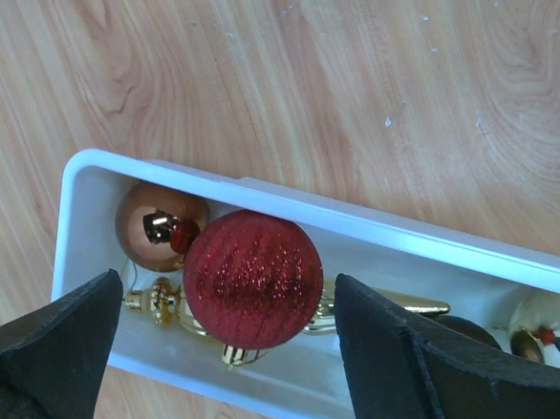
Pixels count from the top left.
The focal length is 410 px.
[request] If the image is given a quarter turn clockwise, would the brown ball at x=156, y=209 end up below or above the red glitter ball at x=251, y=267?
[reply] Above
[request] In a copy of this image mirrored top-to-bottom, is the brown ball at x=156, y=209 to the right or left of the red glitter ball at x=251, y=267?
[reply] Left
